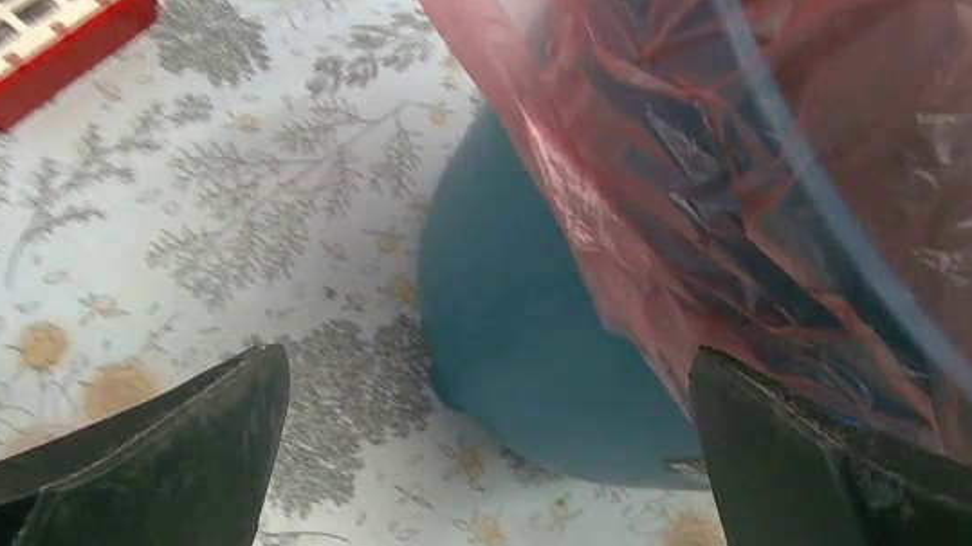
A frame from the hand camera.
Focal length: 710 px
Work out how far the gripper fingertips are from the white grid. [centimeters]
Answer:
The gap is 30 centimeters.
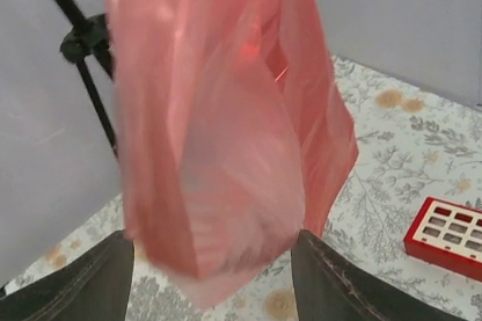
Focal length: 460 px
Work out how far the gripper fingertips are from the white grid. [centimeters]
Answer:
The gap is 41 centimeters.
